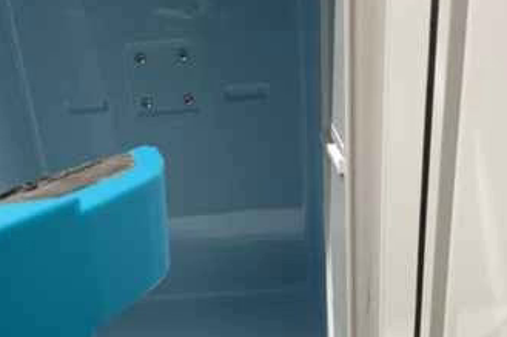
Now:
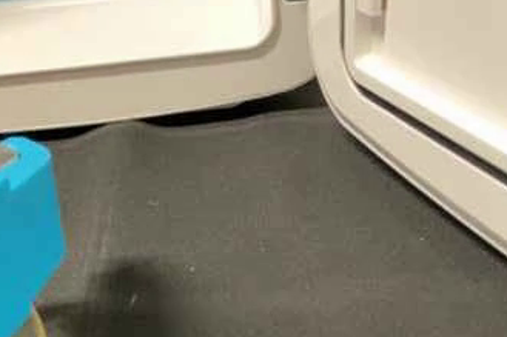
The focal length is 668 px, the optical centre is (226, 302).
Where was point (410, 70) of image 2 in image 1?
out of view
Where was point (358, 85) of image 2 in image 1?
out of view
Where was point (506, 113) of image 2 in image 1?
out of view
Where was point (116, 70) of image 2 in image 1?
out of view
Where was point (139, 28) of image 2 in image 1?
out of view
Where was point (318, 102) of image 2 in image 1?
out of view
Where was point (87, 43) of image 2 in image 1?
out of view
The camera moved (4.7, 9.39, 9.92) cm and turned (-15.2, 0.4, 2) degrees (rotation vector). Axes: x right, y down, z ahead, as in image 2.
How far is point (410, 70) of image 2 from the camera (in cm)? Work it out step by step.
Match in image 1: out of view, so can't triangulate
Depth by eye ≈ 22.1 cm
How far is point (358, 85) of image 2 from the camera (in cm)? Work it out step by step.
Match in image 1: out of view, so can't triangulate
Depth by eye ≈ 24.3 cm
